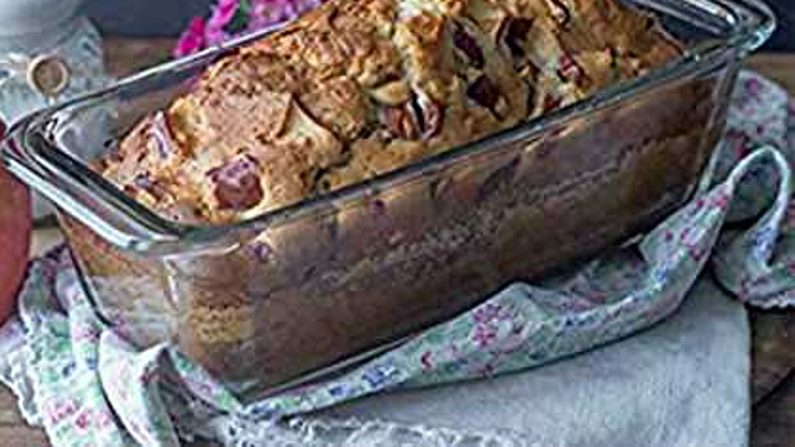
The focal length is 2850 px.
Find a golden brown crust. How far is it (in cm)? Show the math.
Location: (383, 90)
Edge pixels: (109, 175), (645, 16)
Size in the image = √((645 − 109)² + (175 − 16)²) = 559 px
Real size ≈ 16.5 cm
Distance from the camera = focal length × real size ÷ size in the image = 2850 × 16.5 ÷ 559 = 84.1 cm
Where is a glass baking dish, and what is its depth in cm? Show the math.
Location: (411, 212)
Edge pixels: (92, 291), (771, 29)
Size in the image = √((771 − 92)² + (291 − 29)²) = 728 px
Real size ≈ 21.2 cm
Distance from the camera = focal length × real size ÷ size in the image = 2850 × 21.2 ÷ 728 = 83.0 cm
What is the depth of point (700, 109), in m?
0.881
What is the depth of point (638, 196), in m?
0.883
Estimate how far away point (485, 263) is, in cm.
84.7
